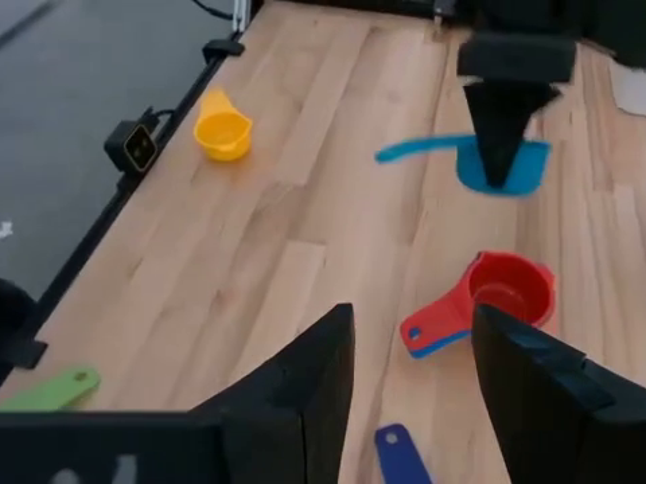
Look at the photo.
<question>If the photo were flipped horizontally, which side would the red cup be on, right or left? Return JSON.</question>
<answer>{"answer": "left"}</answer>
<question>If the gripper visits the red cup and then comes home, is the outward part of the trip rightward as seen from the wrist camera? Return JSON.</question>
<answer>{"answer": "yes"}</answer>
